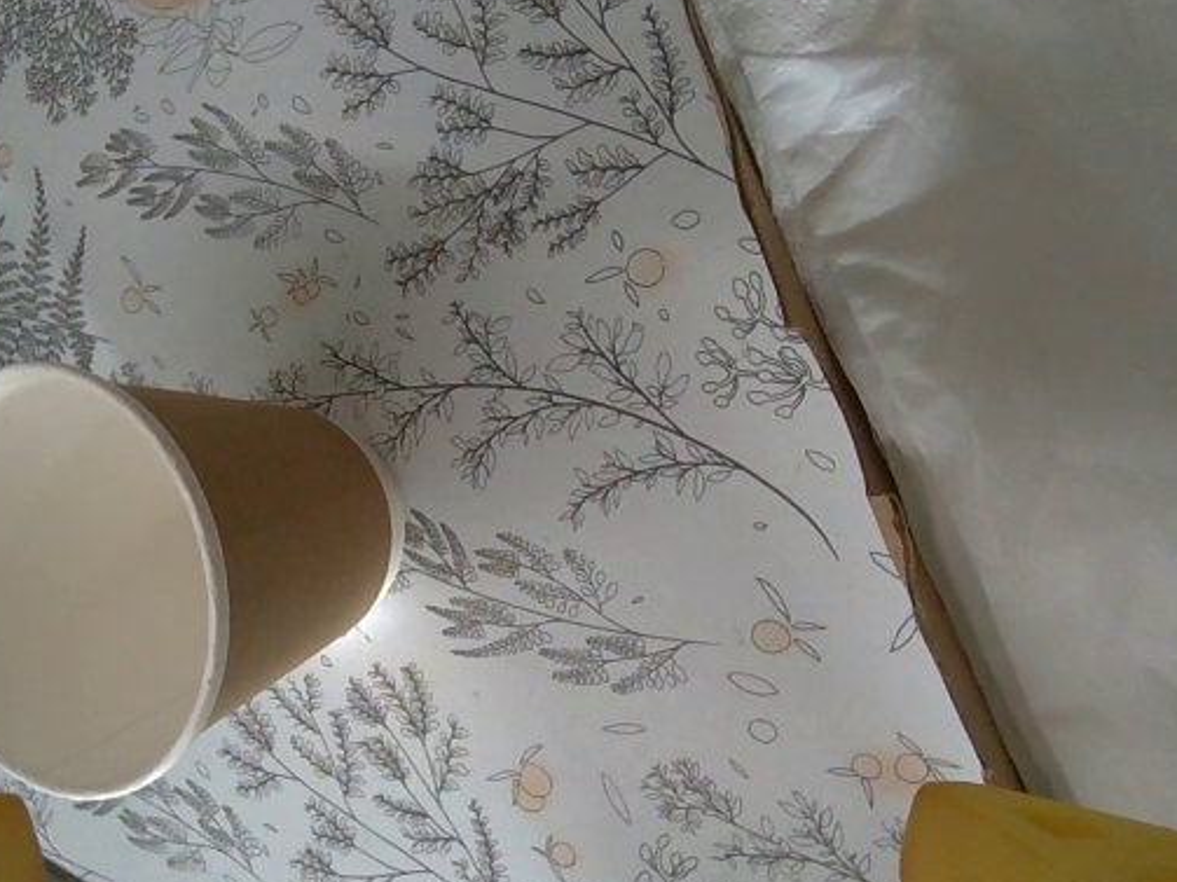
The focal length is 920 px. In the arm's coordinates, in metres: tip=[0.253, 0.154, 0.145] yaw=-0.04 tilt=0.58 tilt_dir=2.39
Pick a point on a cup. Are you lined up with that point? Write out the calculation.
Cup: at (134, 555)
Going straight down, the gripper lands at: (718, 595)
Offset right in the picture ~ -0.123 m
Offset up in the picture ~ 0.011 m
Picture right, in the arm's axes = (cos(yaw), sin(yaw)) = (cos(-0.04), sin(-0.04)) = (0.999, -0.040)
Picture up, in the arm's axes = (-sin(yaw), cos(yaw)) = (0.040, 0.999)
Move = offset right * picture right + offset up * picture up = -0.123 * (0.999, -0.040) + 0.011 * (0.040, 0.999) = (-0.122, 0.016) m
Target = tip + move = (0.253, 0.154) + (-0.122, 0.016) = (0.131, 0.170) m
Distance to move = sqrt((-0.122)**2 + 0.016**2) = 0.123 m
Lined up (within 0.02 m)? 0.123 >= 0.02, so no
